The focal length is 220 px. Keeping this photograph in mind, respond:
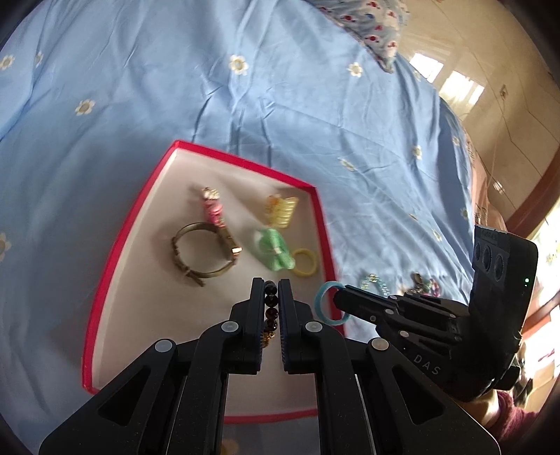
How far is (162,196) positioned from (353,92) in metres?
0.53

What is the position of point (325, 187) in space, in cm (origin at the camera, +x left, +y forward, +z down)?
(-9.7, 36.4, -7.5)

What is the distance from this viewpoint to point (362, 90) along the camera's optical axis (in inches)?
18.22

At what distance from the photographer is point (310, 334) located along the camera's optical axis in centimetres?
7.2

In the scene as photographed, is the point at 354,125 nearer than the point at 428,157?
Yes

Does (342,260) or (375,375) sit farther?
(342,260)

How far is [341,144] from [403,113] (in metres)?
0.29

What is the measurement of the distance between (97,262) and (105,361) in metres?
0.10

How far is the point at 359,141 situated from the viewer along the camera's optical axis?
49.9 centimetres

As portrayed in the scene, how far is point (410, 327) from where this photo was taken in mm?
112

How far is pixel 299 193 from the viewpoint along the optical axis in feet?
1.04

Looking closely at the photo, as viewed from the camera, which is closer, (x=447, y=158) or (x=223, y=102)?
(x=223, y=102)

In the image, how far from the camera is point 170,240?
0.643 feet

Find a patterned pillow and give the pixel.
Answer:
[374,27]

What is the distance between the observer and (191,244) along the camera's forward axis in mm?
203

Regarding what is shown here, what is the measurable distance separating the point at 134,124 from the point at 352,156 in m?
0.48

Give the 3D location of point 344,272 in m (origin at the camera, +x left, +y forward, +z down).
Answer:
(-0.098, 0.267, 0.056)

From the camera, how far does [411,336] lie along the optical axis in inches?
4.00
